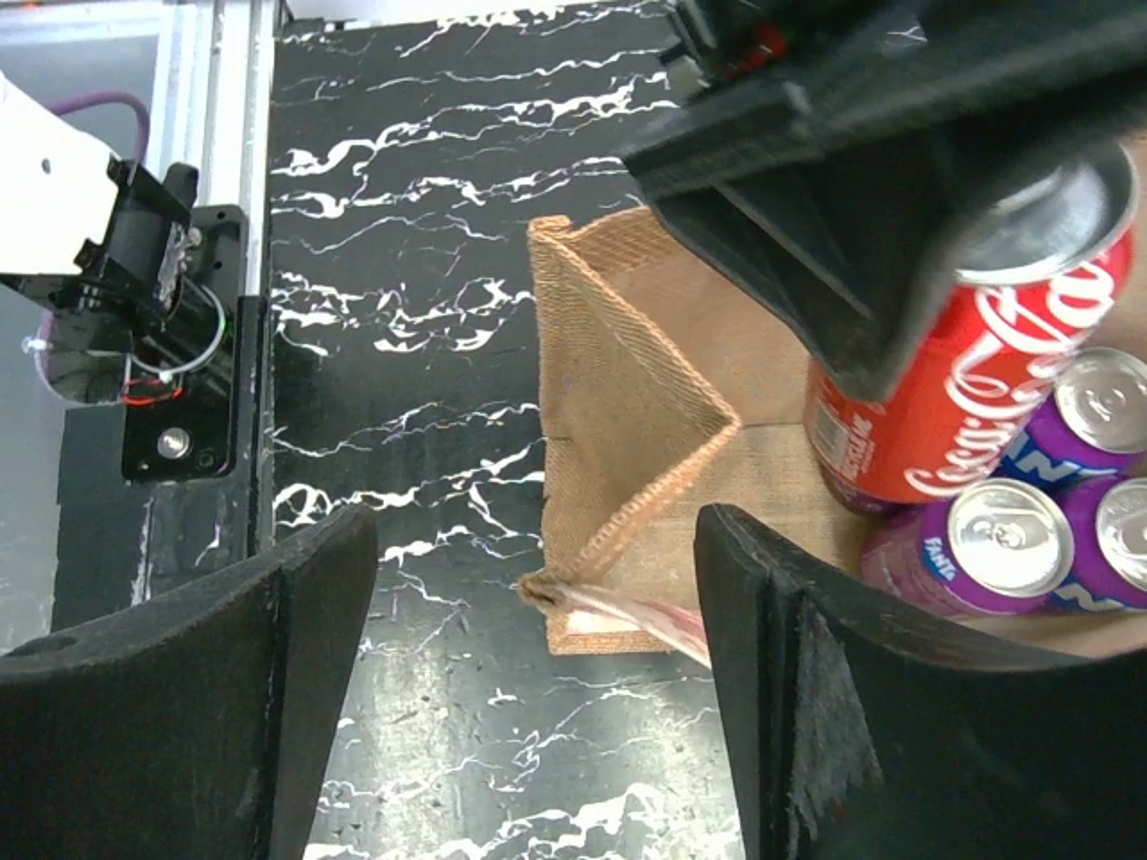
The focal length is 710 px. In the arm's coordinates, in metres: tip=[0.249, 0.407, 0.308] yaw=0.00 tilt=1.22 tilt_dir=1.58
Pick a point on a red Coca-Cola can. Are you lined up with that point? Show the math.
Red Coca-Cola can: at (1045, 269)
Where the gripper would land, going straight down: (561, 625)
Error right in the image ≈ 0.104 m
Error up in the image ≈ 0.044 m
Image right, in the arm's axes = (cos(yaw), sin(yaw)) = (cos(0.00), sin(0.00)) = (1.000, 0.000)
Image up, in the arm's axes = (-sin(yaw), cos(yaw)) = (0.000, 1.000)
Move = error right · image right + error up · image up = 0.104 · (1.000, 0.000) + 0.044 · (0.000, 1.000) = (0.104, 0.044) m
Target = tip + move = (0.249, 0.407) + (0.104, 0.044) = (0.353, 0.451) m
Distance to move = √(0.104² + 0.044²) = 0.113 m
Lined up (within 0.02 m)? 0.113 ≥ 0.02, so no
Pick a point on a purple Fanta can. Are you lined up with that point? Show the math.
Purple Fanta can: at (986, 550)
Where the gripper would land, going straight down: (561, 625)
Error right in the image ≈ 0.193 m
Error up in the image ≈ 0.021 m
Image right, in the arm's axes = (cos(yaw), sin(yaw)) = (cos(0.00), sin(0.00)) = (1.000, 0.000)
Image up, in the arm's axes = (-sin(yaw), cos(yaw)) = (0.000, 1.000)
Move = error right · image right + error up · image up = 0.193 · (1.000, 0.000) + 0.021 · (0.000, 1.000) = (0.193, 0.021) m
Target = tip + move = (0.249, 0.407) + (0.193, 0.021) = (0.442, 0.428) m
Distance to move = √(0.193² + 0.021²) = 0.194 m
Lined up (within 0.02 m)? 0.194 ≥ 0.02, so no
